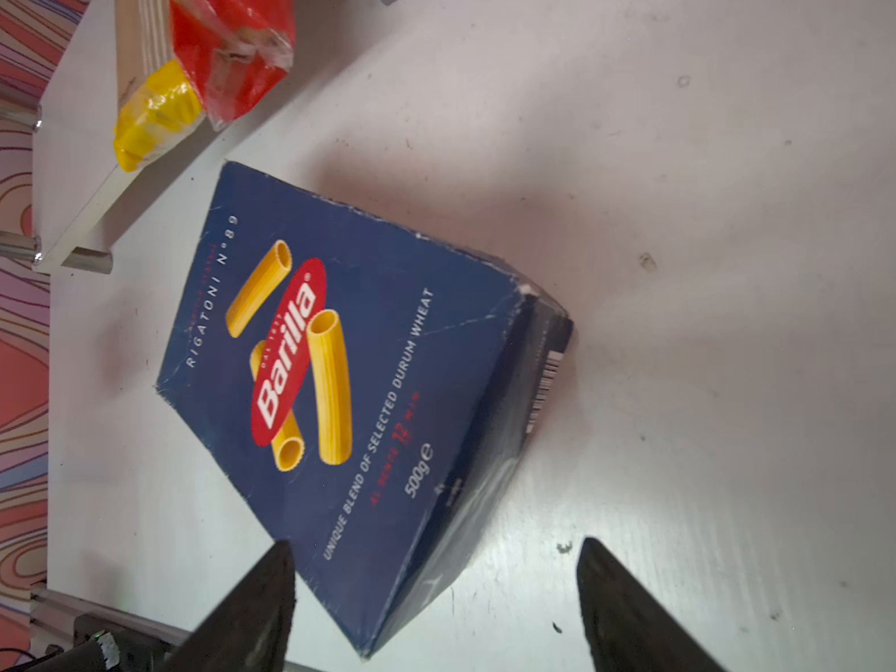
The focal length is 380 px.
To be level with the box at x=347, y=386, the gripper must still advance 6.8 cm.
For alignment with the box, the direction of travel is left.
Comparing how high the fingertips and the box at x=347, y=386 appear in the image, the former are lower.
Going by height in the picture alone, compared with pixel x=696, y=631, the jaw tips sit higher.
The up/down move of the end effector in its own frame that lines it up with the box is 0.3 cm up.
